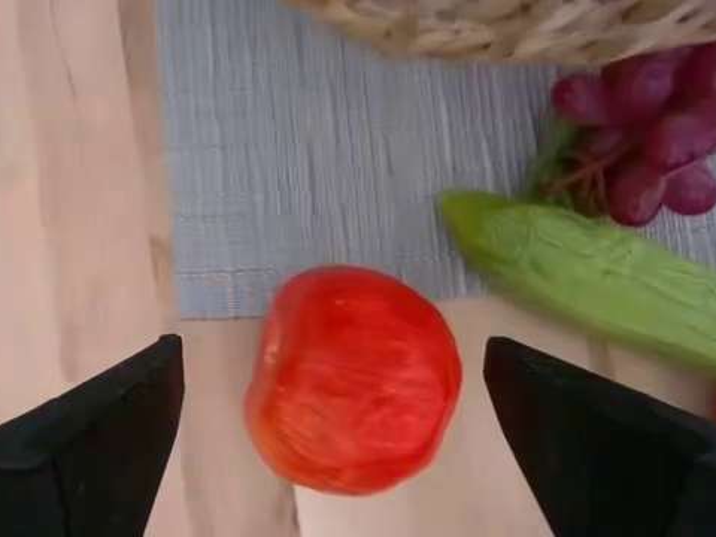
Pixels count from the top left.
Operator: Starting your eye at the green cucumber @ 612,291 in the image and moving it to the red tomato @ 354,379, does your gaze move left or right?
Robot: left
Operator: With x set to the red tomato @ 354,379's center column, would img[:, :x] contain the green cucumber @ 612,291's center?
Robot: no
